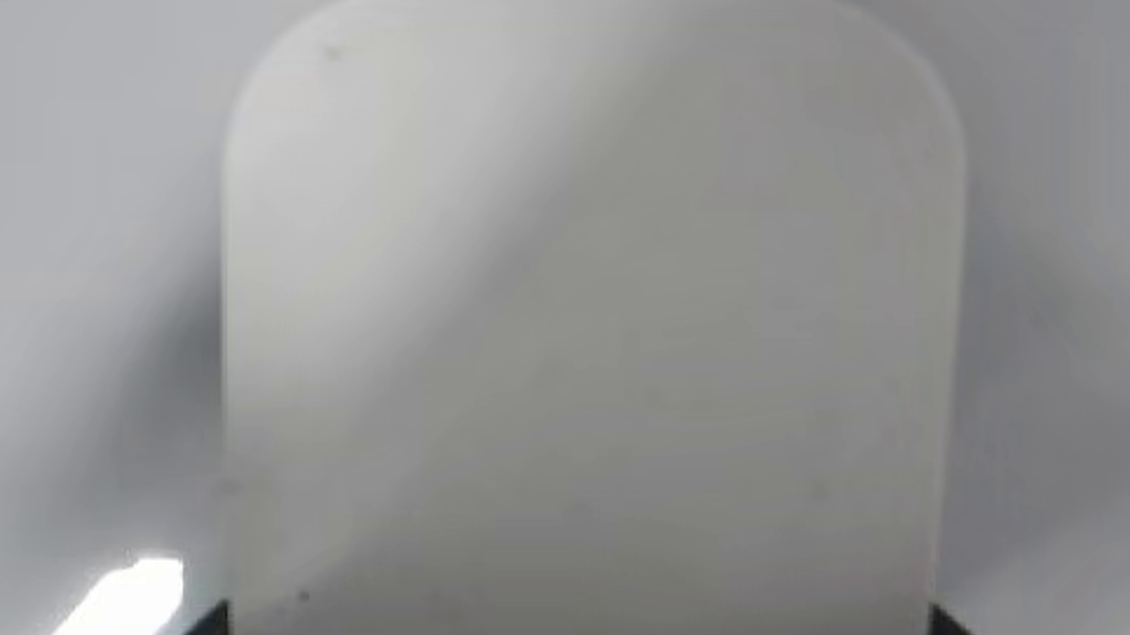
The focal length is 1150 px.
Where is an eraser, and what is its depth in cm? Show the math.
Pixel: (584, 497)
Edges: (230, 509), (938, 509)
Apparent size = 938 - 230 = 708 px
Real size ≈ 5.8 cm
Depth = focal length * real size / apparent size = 1150 * 5.8 / 708 = 9.4 cm
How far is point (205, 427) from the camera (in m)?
0.136
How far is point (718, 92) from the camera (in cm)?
9.0
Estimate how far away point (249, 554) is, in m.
0.096
